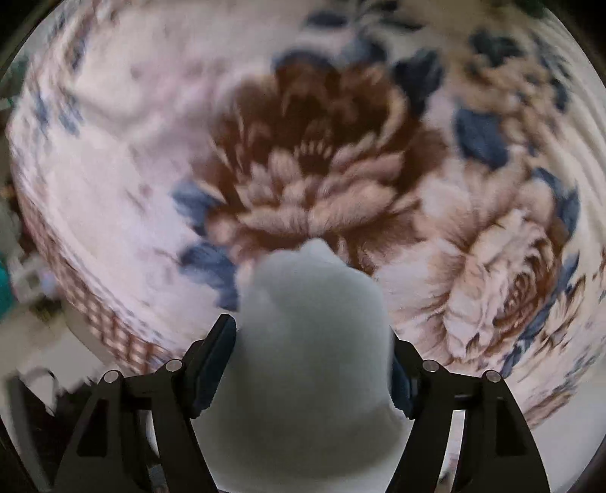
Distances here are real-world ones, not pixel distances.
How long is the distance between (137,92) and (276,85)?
0.332 feet

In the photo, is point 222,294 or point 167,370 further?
point 222,294

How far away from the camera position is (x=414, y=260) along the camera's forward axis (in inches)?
4.46

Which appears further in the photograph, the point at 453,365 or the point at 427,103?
the point at 453,365

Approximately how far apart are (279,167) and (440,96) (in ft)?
0.297

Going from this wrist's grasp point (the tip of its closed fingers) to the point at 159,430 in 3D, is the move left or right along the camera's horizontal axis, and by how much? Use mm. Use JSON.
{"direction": "left", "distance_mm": 39}

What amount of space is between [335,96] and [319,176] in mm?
41

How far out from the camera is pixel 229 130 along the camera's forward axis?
10.2 cm

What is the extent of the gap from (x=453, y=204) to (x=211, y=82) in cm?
14.2

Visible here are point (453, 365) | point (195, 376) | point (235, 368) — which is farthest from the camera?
point (453, 365)

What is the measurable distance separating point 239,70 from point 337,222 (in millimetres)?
97

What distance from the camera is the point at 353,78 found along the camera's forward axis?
82 mm

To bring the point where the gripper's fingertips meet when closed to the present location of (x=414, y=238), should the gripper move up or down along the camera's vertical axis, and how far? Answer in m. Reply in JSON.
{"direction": "up", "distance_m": 0.047}

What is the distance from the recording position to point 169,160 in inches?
4.49

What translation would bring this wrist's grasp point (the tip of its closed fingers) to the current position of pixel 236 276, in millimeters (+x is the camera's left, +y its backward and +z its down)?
(41, -20, -25)

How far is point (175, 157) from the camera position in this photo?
113 mm

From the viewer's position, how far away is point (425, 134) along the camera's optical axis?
0.086 m

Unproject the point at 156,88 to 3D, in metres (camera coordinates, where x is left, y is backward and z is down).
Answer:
(0.088, -0.094, -0.107)

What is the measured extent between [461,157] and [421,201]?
0.110 feet

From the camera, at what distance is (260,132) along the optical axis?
10.1 cm

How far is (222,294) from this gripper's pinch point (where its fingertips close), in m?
0.062

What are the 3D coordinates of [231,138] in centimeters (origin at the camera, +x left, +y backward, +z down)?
(3.4, -10.4, -6.1)

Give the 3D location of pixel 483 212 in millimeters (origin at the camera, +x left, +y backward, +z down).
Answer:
(-100, -93, -25)

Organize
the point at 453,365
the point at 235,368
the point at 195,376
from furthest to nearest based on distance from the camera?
the point at 453,365 > the point at 235,368 > the point at 195,376

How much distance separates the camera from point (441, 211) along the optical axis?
9.9cm

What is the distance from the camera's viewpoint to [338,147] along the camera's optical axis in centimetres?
9.8

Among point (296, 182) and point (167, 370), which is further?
point (296, 182)
